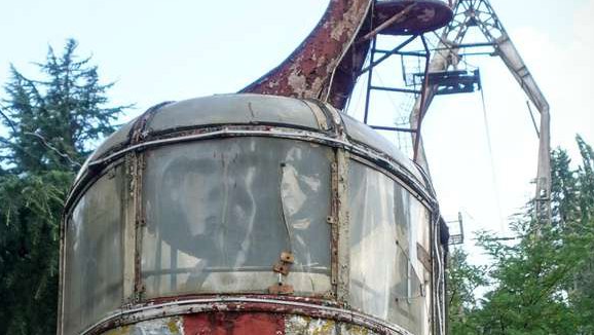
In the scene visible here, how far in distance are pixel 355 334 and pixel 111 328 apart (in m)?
1.67

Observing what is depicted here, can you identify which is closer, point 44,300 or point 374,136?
point 374,136

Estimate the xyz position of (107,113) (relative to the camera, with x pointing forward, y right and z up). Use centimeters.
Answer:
(2282, -296, 84)

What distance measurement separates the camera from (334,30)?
1399 centimetres

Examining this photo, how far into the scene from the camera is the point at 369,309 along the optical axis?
10203mm

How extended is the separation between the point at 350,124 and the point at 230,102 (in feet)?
2.96

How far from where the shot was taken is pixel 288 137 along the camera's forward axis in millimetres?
10399

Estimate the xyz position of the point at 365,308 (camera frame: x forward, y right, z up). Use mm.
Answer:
(10156, 474, -980)

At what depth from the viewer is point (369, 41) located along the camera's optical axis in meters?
15.2

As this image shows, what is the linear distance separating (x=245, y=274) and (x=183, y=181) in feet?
2.83

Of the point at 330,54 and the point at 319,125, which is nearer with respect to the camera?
the point at 319,125

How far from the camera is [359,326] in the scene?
32.7 ft

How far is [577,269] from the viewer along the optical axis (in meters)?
27.4

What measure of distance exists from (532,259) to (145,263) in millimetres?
17559

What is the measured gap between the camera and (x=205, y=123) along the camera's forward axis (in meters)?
10.5

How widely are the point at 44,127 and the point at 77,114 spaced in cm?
65

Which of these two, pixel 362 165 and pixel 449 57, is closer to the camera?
pixel 362 165

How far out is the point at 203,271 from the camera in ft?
32.5

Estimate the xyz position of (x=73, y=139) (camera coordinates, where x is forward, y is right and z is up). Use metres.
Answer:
(22.37, -3.42, 0.43)

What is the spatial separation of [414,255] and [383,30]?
517cm

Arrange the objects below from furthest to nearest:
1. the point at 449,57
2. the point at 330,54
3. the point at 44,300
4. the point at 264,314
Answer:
the point at 449,57
the point at 44,300
the point at 330,54
the point at 264,314

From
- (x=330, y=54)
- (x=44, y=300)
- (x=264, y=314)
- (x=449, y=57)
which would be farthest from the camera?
(x=449, y=57)

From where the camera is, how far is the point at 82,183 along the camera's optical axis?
442 inches
